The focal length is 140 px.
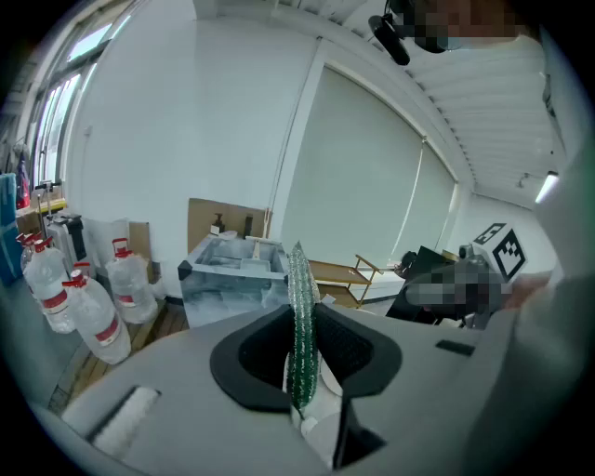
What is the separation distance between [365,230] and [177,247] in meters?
1.890

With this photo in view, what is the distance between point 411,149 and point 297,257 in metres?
2.330

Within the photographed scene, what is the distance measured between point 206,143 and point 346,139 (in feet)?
3.934

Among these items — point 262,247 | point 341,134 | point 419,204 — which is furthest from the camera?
point 419,204

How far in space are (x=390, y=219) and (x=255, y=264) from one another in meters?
1.743

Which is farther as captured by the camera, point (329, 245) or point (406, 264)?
point (406, 264)

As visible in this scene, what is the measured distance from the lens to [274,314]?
9.3 centimetres

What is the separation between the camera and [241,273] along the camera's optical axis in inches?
21.42

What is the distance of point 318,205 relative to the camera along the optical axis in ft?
4.335

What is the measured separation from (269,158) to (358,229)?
119.9 cm

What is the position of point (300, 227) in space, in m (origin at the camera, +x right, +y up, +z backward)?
(0.017, 0.097, -1.343)

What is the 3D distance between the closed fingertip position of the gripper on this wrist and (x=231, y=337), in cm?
6.7

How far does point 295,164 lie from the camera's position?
0.947 meters

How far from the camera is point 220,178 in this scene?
852 mm

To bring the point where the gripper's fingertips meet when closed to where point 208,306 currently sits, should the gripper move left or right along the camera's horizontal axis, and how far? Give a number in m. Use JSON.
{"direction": "left", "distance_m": 0.413}

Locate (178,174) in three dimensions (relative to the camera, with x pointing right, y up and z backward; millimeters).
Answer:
(-838, 438, -746)

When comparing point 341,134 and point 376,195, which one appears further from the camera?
point 376,195

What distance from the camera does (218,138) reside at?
2.487 feet

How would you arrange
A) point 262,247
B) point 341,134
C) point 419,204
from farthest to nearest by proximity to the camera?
point 419,204 → point 341,134 → point 262,247

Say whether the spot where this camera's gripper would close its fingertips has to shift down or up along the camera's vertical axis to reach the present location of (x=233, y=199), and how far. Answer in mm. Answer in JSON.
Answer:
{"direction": "up", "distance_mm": 322}

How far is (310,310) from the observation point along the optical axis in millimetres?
106

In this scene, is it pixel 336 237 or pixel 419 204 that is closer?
pixel 336 237

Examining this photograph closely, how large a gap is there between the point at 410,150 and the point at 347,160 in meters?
1.121

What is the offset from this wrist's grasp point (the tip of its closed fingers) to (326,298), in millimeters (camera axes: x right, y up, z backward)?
(222, -459, -989)

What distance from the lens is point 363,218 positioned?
1.522 meters

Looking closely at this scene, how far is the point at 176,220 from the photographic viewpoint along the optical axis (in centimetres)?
83.2

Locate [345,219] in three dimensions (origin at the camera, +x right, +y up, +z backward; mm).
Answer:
(497, 188, -1458)
